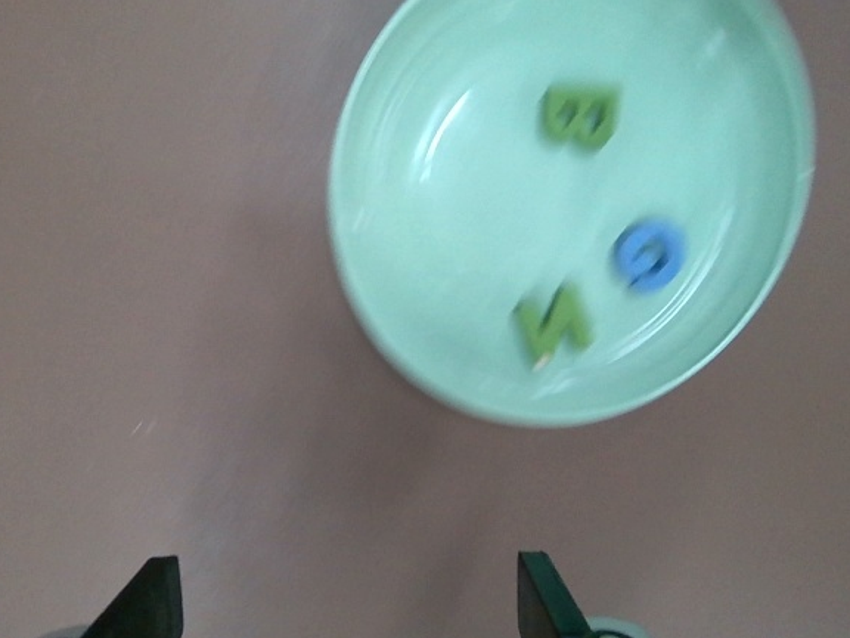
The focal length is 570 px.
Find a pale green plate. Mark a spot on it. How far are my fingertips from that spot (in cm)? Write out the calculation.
Where the fingertips would meet: at (349, 563), depth ≈ 16.4 cm
Pale green plate: at (464, 213), depth ≈ 25.6 cm
Ahead = object depth − fingertip depth = 25.6 − 16.4 = 9.2 cm
Right of the fingertips ≈ 4.5 cm
Down from the fingertips ≈ -12.3 cm
Distance = √(ahead² + right² + down²) = √(9.2² + 4.5² + (-12.3)²) = 16.0 cm
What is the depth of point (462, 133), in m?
0.247
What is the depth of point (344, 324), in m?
0.272
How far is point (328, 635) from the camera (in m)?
0.323
